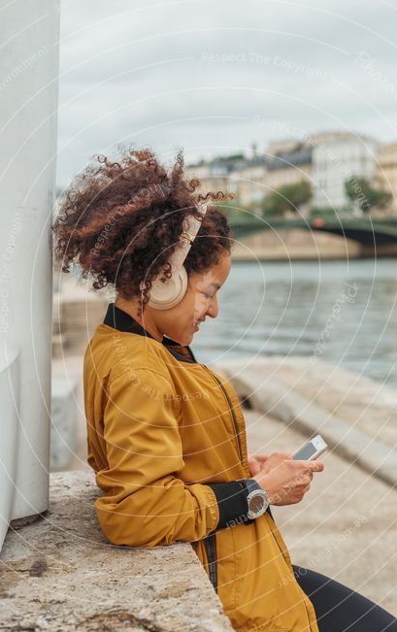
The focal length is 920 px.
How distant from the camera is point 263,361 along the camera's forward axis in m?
11.5

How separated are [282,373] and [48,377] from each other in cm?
806

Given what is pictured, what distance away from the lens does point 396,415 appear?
7757 mm

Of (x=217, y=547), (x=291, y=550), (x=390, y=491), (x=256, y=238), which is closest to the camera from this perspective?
(x=217, y=547)

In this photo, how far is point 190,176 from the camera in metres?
2.09

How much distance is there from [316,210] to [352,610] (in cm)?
1143

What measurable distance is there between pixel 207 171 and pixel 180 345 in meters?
0.83

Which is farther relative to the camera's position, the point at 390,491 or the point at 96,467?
the point at 390,491

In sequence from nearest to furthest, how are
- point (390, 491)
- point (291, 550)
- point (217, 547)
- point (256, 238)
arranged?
point (217, 547) → point (291, 550) → point (390, 491) → point (256, 238)

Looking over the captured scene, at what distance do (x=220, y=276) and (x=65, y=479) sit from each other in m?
1.00

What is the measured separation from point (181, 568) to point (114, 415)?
1.13 ft

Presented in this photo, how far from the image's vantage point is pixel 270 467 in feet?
6.59

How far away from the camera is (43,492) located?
7.64 feet

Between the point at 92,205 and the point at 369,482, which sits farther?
the point at 369,482

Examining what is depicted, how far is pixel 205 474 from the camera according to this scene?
1.97m

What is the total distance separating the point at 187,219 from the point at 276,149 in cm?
358

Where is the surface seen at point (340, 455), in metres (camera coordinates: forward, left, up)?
(6.46, -1.00, -0.98)

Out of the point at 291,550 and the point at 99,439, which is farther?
the point at 291,550

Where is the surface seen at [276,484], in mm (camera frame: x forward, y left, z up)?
(1944, -164, -357)

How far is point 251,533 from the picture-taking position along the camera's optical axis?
1.92 meters

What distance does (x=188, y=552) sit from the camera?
1913 millimetres

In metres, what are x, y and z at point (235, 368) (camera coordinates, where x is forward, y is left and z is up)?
(10.33, -0.41, -0.59)

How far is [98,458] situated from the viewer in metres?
2.10
